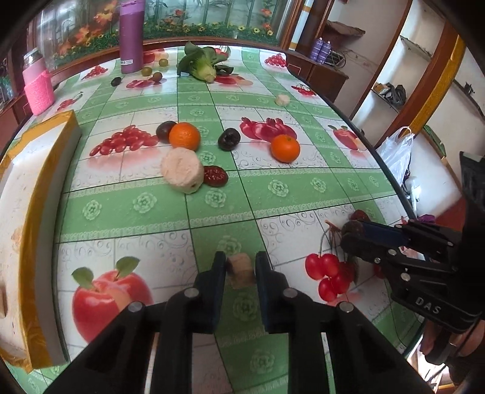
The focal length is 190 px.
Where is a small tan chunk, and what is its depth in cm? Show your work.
Position in the image: (241, 271)
Edges: (236, 253), (244, 287)
Size in the image = √((244 − 236)² + (287 − 253)²) = 35 px
True size ≈ 2.3 cm
Depth = focal length × true size ÷ size in the image = 190 × 2.3 ÷ 35 = 12.5 cm
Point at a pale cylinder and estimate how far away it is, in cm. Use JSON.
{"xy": [182, 170], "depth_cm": 14.0}
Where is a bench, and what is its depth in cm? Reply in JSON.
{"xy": [272, 188], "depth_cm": 19.1}
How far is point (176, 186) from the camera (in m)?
0.142
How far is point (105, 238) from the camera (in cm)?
12.7
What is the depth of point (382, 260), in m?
0.103
